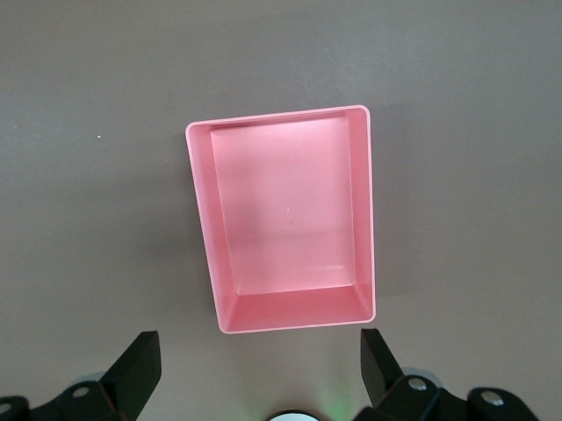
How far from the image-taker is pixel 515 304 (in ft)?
2.023

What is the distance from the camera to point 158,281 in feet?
1.992

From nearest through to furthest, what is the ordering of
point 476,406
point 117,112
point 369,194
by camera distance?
1. point 476,406
2. point 369,194
3. point 117,112

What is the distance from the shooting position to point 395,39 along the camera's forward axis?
1.633ft

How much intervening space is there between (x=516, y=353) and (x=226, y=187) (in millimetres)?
632

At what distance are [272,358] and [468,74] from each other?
592mm

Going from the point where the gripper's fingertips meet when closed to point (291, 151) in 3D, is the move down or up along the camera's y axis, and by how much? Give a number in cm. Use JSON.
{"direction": "up", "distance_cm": 15.7}

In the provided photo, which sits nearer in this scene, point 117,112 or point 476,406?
point 476,406

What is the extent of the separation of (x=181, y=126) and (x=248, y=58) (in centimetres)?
14.8

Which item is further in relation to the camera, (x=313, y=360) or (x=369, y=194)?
(x=313, y=360)

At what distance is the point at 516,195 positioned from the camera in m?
0.560

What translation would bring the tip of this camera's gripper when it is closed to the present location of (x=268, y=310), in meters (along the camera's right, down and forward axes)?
(-0.014, 0.104, 0.403)

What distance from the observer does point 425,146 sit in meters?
0.540

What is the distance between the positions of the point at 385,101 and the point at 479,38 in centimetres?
15.8

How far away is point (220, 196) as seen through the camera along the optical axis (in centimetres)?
56.7

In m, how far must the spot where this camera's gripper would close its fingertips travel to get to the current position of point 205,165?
0.376

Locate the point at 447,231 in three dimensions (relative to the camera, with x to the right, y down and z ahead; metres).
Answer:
(0.281, 0.034, 0.579)

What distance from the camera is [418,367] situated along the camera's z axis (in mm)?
655

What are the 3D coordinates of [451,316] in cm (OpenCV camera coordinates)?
(31.2, 19.3, 62.4)

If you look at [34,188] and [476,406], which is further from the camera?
[34,188]

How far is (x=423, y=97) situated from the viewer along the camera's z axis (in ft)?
1.706

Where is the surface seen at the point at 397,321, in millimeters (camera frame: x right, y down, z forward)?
(212, 204, 628)

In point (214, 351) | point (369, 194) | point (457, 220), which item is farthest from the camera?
point (214, 351)

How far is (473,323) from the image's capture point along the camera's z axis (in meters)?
0.628

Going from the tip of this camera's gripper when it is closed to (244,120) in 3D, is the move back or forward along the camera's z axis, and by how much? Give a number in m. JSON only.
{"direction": "forward", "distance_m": 0.299}

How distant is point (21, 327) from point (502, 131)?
3.000 feet

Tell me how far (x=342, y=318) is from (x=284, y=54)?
41.1 cm
